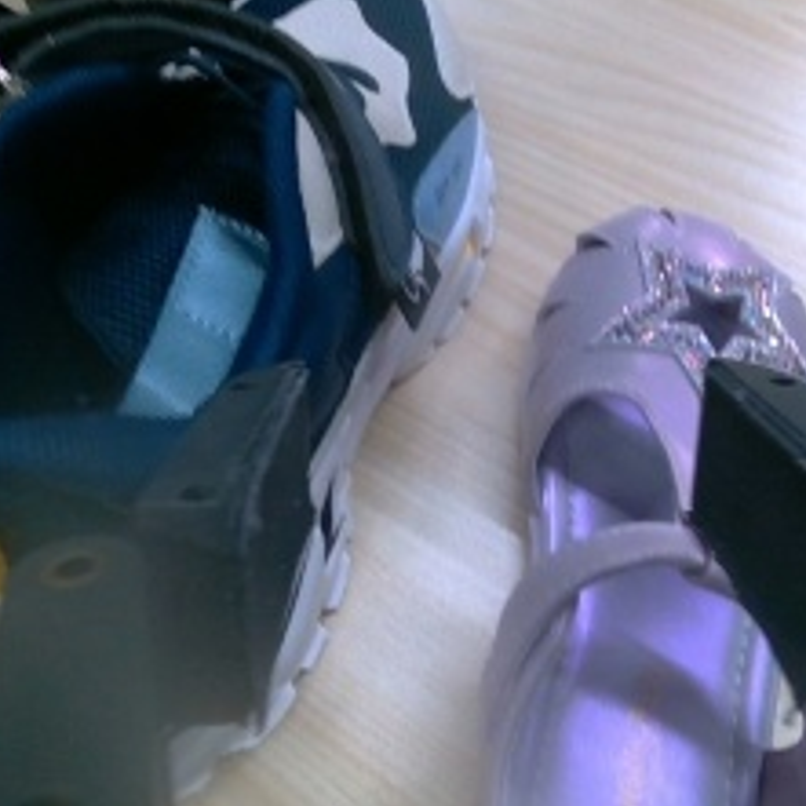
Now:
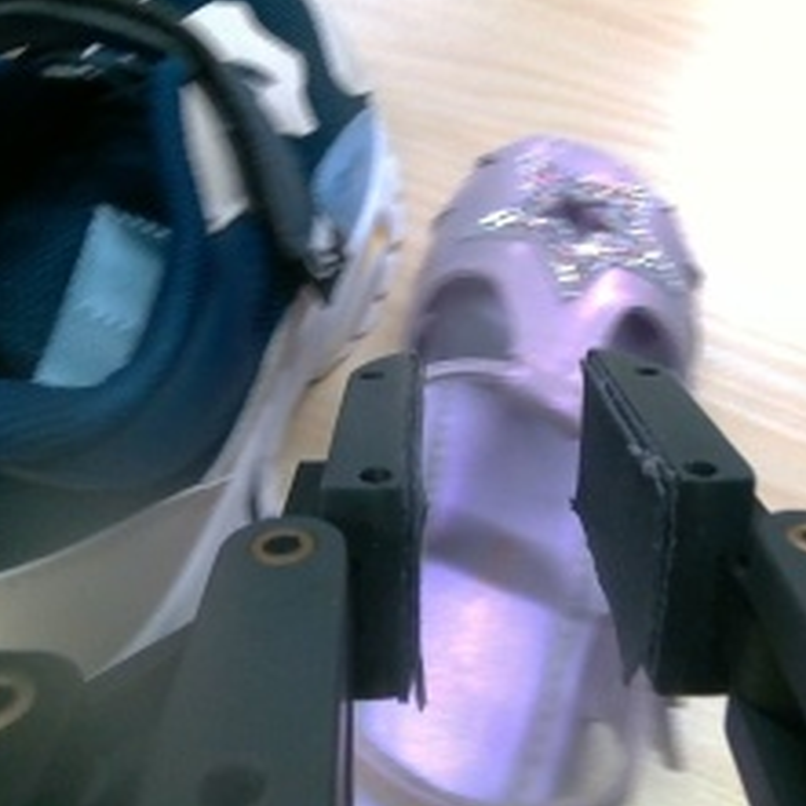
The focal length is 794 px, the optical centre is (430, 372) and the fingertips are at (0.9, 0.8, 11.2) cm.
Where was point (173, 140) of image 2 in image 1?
[282, 159]
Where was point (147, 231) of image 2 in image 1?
[248, 236]
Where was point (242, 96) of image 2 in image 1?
[352, 123]
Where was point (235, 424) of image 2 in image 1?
[319, 443]
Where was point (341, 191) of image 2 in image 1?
[437, 204]
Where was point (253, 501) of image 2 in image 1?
[329, 507]
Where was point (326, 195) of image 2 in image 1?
[423, 210]
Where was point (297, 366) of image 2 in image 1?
[380, 374]
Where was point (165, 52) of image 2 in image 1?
[281, 75]
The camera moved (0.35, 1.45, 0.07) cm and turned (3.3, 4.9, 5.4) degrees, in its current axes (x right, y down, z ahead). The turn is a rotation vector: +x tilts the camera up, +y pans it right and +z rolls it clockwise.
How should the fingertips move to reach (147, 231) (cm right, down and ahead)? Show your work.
Match in image 1: (248, 236)
Lens distortion: small
Corrected for the turn = (248, 236) rotated by (-3.3, -4.9, -5.4) degrees = (167, 301)
Disparity in y = 301 - 231 = 70 px
Pixels from centre = 301 - 372 = -71 px
Depth = (focal length * move down - pixels from centre * move ahead) / disparity = (794 * 1.45 - (-71) * 0.07) / 70 = (1151.3 - (-4.97)) / 70 = 1156.27 / 70 = 16.5 cm
Right of the camera = (x - centre x) * depth / focal length = (147 - 430) * 16.5 / 794 = -5.9 cm
Down from the camera = (y - centre y) * depth / focal length = (231 - 372) * 16.5 / 794 = -2.9 cm
From the fingertips = (right, down, depth) - fingertips = (-5.9, -2.9, 16.5) - (0.9, 0.8, 11.2) = (-6.8, -3.7, 5.3) cm
Is that point where the fingertips would close? no
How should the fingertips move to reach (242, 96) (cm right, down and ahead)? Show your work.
Match in image 1: (352, 123)
Lens distortion: small
Corrected for the turn = (352, 123) rotated by (-3.3, -4.9, -5.4) degrees = (264, 181)
Disparity in y = 181 - 96 = 85 px
Pixels from centre = 181 - 372 = -191 px
Depth = (focal length * move down - pixels from centre * move ahead) / disparity = (794 * 1.45 - (-191) * 0.07) / 85 = (1151.3 - (-13.37)) / 85 = 1164.67 / 85 = 13.7 cm
Right of the camera = (x - centre x) * depth / focal length = (242 - 430) * 13.7 / 794 = -3.2 cm
Down from the camera = (y - centre y) * depth / focal length = (96 - 372) * 13.7 / 794 = -4.8 cm
From the fingertips = (right, down, depth) - fingertips = (-3.2, -4.8, 13.7) - (0.9, 0.8, 11.2) = (-4.1, -5.6, 2.5) cm
Is that point where the fingertips would close? no
